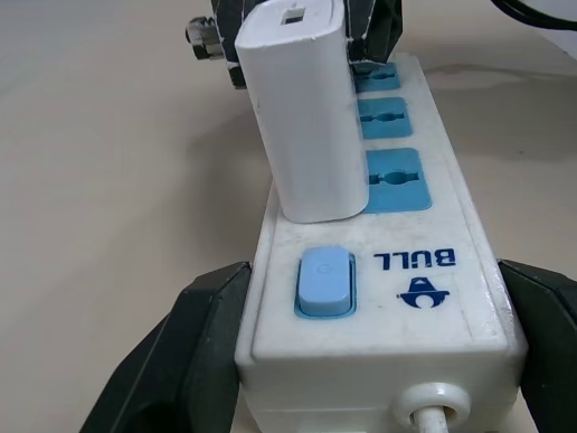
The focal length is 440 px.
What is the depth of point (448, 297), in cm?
8.9
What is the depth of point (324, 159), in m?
0.100
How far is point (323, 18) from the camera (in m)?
0.092
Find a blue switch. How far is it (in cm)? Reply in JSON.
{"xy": [325, 284], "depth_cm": 9.0}
